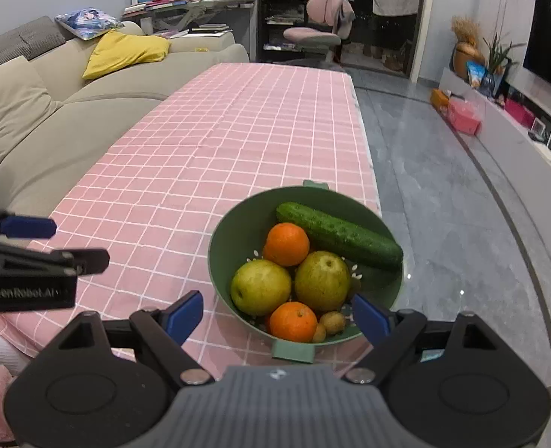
1. what's the real distance the spot at pixel (227, 202) to the spot at pixel (362, 258)
Use centimeters.
24.2 centimeters
2. Compute the depth of the spot at pixel (255, 178) in camera coordinates. Use centimeters.
48.3 centimeters
3. Which is the far one, the spot at pixel (327, 329) or the spot at pixel (167, 234)?
The spot at pixel (167, 234)
4. Work out whether the spot at pixel (362, 258) or the spot at pixel (185, 217) is the more distant one.
The spot at pixel (185, 217)
